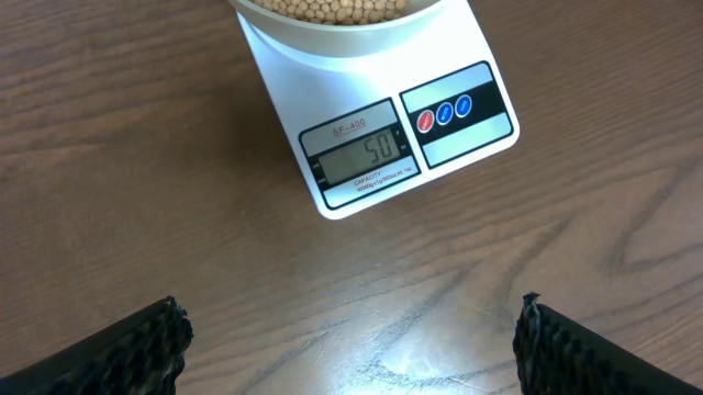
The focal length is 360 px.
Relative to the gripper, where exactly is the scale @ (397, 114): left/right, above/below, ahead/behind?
right 29 millimetres, up 18 millimetres, forward 167 millimetres

